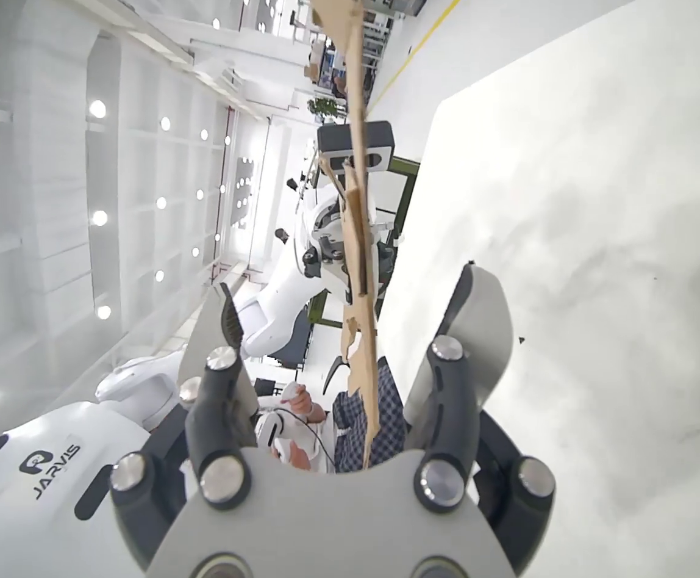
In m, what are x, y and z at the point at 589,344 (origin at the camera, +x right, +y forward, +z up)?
(0.196, 0.228, -0.045)

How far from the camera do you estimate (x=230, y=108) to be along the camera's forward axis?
566.5cm

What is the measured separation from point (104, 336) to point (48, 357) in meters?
0.79

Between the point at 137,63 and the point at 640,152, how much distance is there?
567.2 cm

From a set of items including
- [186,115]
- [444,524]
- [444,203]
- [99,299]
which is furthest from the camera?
[186,115]

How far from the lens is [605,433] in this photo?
0.667 feet

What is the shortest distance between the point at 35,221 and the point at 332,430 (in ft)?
14.46

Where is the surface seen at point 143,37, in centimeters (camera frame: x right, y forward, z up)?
(-262.5, 321.7, 317.9)

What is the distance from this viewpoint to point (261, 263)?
6.35m

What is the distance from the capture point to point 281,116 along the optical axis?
18.086ft

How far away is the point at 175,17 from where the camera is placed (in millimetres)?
3686

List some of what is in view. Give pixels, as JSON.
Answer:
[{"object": "cardboard", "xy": [357, 231]}]

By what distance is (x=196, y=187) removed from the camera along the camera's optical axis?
5.45m

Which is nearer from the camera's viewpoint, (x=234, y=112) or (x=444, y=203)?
(x=444, y=203)

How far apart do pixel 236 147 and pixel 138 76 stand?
2156 mm

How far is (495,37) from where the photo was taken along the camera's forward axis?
1.29m

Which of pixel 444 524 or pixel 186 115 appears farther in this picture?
pixel 186 115

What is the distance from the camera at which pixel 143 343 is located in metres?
4.99
